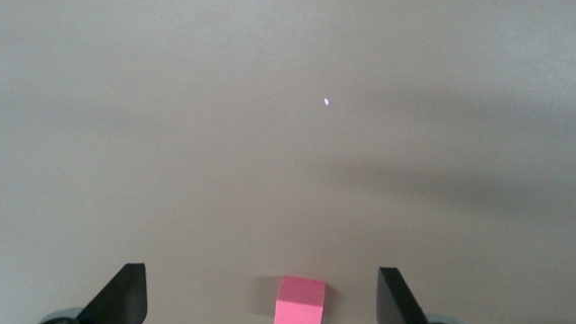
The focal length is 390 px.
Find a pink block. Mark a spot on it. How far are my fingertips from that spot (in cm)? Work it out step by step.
Where the fingertips would meet: at (262, 287), depth: about 16.4 cm
Pink block: at (300, 297), depth: about 51.7 cm
Ahead = object depth - fingertip depth = 51.7 - 16.4 = 35.3 cm
Right of the fingertips: about 2.8 cm
Down from the fingertips: about 14.6 cm
Total distance = sqrt(ahead^2 + right^2 + down^2) = sqrt(35.3^2 + 2.8^2 + 14.6^2) = 38.3 cm
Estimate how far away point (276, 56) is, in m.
0.487
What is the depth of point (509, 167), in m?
0.484
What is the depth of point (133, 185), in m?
0.551
